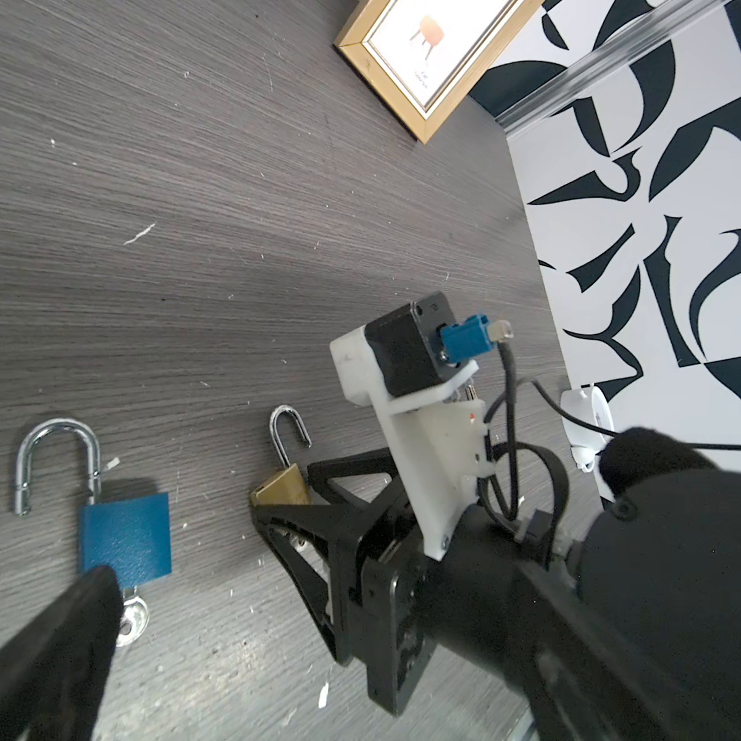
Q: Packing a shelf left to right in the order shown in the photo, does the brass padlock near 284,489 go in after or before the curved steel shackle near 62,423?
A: After.
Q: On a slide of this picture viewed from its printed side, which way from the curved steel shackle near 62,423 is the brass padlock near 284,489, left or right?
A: Right.
